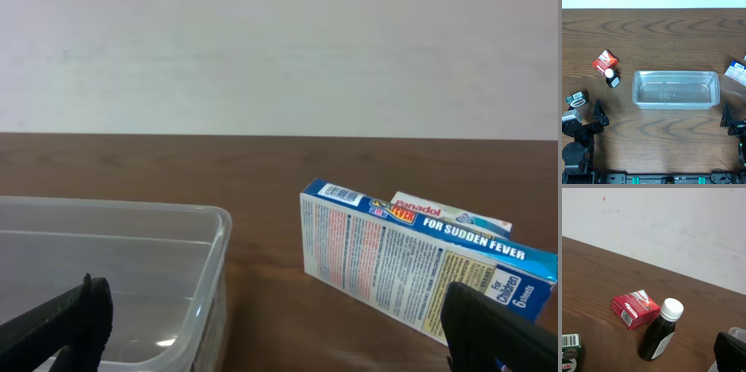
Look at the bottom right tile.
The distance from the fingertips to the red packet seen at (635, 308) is two hundred thirty-nine millimetres.
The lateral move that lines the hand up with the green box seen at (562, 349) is eighty millimetres left.
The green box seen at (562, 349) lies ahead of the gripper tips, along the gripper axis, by seventy-four millimetres.
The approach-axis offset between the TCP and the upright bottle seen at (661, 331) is one hundred twenty-six millimetres.
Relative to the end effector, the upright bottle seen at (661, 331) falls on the right.
